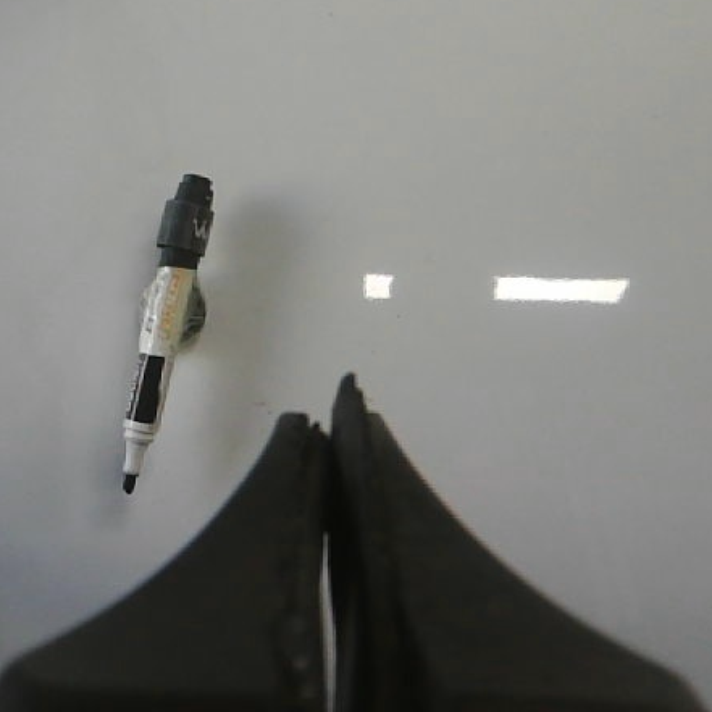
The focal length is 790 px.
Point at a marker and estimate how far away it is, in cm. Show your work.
Position in the image: (183, 234)
Edges: (125, 491), (198, 176)
Size in the image = √((198 − 125)² + (491 − 176)²) = 323 px
Actual size ≈ 13.8 cm
Distance = focal length × actual size / size in the image = 790 × 13.8 / 323 = 33.8 cm
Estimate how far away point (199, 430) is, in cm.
35.9
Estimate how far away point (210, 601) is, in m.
0.069
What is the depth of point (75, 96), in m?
0.369
